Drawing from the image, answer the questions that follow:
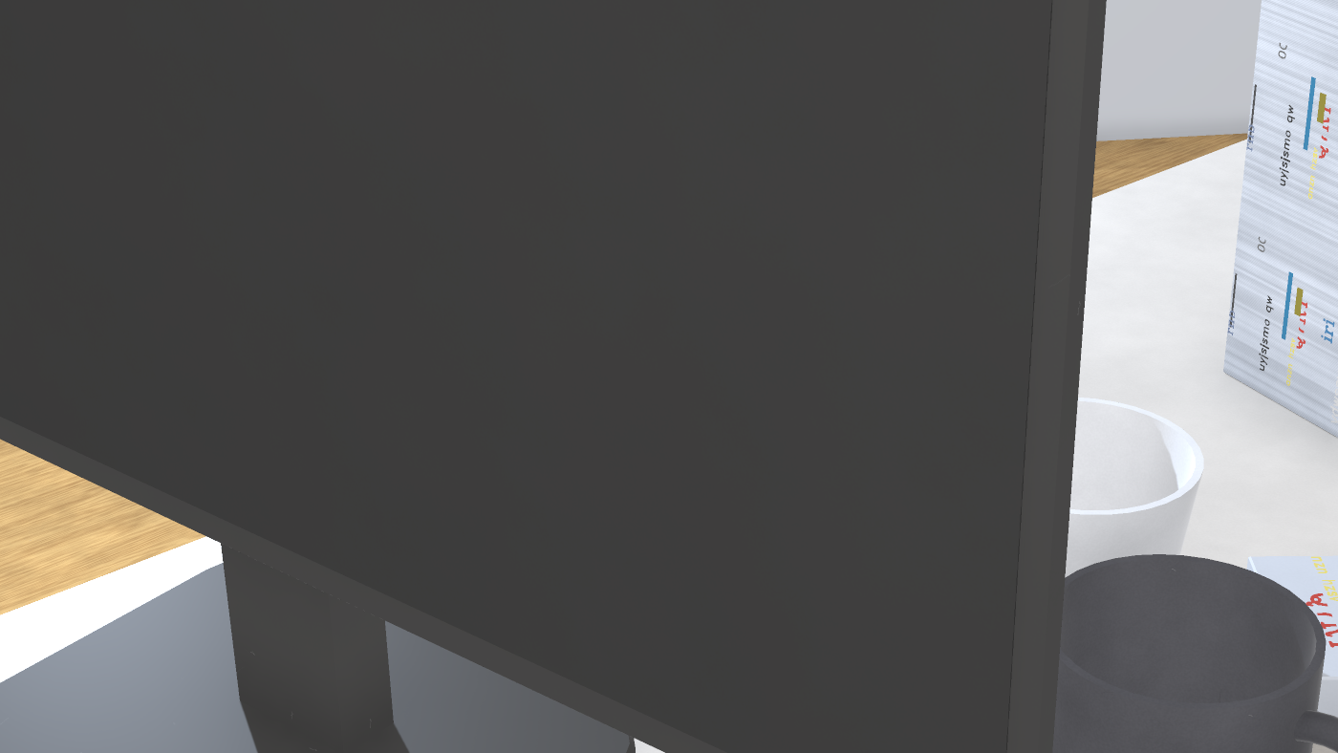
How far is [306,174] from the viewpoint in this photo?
70.6cm

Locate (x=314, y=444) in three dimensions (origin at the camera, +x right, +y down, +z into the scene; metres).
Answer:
(-0.115, 0.022, 0.754)

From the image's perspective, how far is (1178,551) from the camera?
0.839 meters

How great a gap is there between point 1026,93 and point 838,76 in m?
0.053

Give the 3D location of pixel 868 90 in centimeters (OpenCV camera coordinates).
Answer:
(4.8, -6.9, 55.8)

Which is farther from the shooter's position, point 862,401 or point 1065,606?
point 1065,606

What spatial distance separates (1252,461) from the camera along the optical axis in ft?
3.375

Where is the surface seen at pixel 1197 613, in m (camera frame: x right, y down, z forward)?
(0.180, 0.081, 0.794)

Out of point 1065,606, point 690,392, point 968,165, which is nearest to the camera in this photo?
point 968,165

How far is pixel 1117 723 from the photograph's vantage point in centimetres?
72.2

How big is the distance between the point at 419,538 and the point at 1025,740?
0.222m

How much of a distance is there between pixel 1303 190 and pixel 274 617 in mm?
494

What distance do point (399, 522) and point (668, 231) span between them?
172 mm

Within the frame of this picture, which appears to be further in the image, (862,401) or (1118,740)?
(1118,740)

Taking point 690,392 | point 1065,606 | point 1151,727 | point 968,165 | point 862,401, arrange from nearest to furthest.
point 968,165, point 862,401, point 690,392, point 1151,727, point 1065,606

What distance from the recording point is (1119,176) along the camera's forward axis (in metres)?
3.422

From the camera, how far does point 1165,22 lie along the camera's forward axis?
3.472m

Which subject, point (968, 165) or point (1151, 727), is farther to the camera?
point (1151, 727)

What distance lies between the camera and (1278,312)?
1060mm

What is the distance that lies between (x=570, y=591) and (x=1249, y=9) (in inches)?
117.38

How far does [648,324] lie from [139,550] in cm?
198.0

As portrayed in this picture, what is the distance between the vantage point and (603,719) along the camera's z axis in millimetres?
712

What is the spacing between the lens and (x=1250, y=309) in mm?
1077
